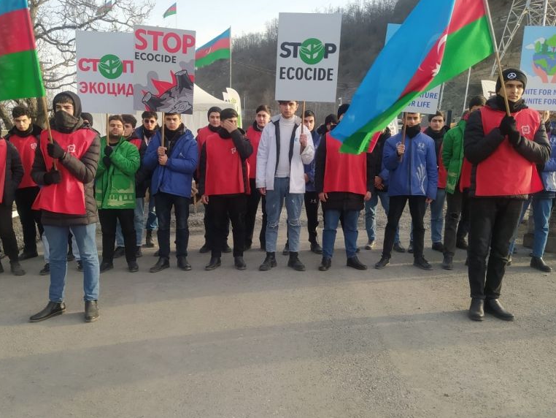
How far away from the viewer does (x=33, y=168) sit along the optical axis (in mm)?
4439

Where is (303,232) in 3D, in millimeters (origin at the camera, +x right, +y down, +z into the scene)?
(459, 436, 8551)

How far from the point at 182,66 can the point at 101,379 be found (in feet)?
13.8

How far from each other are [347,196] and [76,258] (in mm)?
3805

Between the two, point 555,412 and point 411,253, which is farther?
point 411,253

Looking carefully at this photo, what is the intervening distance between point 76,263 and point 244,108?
53744mm

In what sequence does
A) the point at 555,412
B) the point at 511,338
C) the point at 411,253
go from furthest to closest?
the point at 411,253 → the point at 511,338 → the point at 555,412

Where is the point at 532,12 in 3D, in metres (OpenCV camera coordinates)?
(20.42, -15.75, 38.46)

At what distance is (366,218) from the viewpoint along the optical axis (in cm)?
778

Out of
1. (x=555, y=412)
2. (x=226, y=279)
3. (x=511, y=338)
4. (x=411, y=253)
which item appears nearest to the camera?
(x=555, y=412)

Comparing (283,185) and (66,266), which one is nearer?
(66,266)

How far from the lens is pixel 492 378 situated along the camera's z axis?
136 inches

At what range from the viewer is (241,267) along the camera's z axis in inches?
248

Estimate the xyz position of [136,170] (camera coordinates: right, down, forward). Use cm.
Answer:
(-185, -50, 604)

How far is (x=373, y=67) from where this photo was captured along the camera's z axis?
14.8 ft

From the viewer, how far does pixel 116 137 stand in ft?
19.9

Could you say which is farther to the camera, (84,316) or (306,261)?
(306,261)

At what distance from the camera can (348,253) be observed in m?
6.45

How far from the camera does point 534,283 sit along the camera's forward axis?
5744 millimetres

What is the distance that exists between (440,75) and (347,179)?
2145 millimetres

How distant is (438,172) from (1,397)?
5.80 metres

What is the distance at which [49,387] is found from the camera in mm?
3264

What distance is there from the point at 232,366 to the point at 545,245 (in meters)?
5.18
